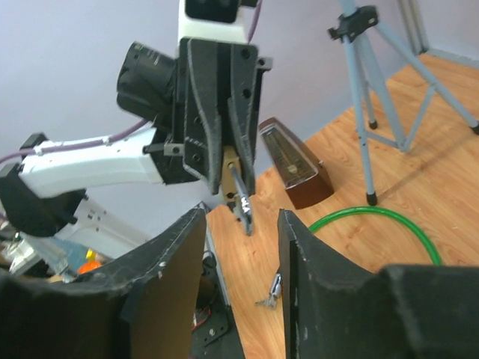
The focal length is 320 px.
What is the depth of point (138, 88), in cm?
31.3
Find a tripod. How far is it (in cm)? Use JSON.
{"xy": [360, 19], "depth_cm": 45.1}
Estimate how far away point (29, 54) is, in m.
0.632
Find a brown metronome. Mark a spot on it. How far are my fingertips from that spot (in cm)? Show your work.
Where the fingertips would meet: at (237, 216), depth ≈ 14.9 cm
Brown metronome: at (301, 170), depth ≈ 65.4 cm
Forward = object depth − fingertip depth = 65.4 − 14.9 = 50.5 cm
Right of the fingertips ≈ 10.9 cm
Down from the fingertips ≈ -3.3 cm
Distance = √(forward² + right² + down²) = √(50.5² + 10.9² + (-3.3)²) = 51.8 cm
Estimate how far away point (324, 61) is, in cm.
80.7
